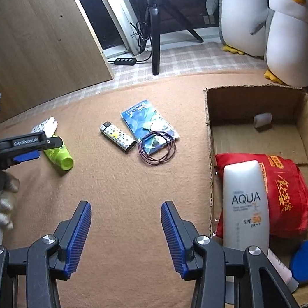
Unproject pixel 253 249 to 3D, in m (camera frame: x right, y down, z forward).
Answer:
(0.051, 0.045, 0.070)

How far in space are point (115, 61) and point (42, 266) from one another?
51.3 cm

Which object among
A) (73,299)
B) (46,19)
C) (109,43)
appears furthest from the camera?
(109,43)

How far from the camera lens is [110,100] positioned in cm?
37.2

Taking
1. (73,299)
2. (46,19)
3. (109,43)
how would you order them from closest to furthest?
1. (73,299)
2. (46,19)
3. (109,43)

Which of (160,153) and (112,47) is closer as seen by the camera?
(160,153)

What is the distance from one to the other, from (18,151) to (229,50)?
0.484m

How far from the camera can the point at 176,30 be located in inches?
17.08

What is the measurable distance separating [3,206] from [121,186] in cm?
17.2

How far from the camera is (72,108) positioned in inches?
15.86

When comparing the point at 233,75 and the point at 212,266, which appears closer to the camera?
the point at 212,266

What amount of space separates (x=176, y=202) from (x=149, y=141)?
10.3 centimetres

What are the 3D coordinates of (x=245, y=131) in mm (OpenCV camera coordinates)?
(139, -33, 245)

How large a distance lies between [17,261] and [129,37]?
51.3cm

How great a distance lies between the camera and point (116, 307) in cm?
16.5

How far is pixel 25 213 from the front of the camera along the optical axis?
0.903ft

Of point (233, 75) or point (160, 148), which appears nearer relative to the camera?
point (160, 148)

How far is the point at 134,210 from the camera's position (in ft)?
0.775

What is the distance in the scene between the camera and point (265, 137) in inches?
9.13

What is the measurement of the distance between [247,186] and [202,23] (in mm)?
486

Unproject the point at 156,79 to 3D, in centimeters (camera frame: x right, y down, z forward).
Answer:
(0.9, -16.2, 36.9)

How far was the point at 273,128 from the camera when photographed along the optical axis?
23.4 centimetres

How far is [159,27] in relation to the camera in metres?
0.324
